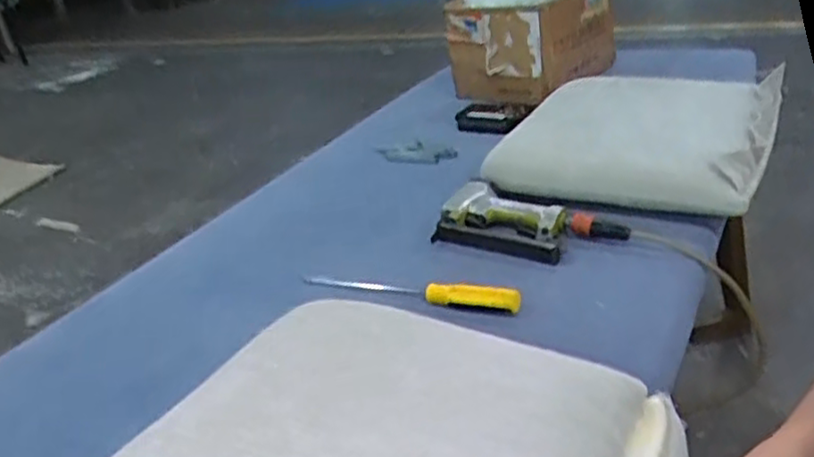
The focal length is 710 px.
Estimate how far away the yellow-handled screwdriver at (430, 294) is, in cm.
88.5
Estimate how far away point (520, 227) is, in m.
0.961
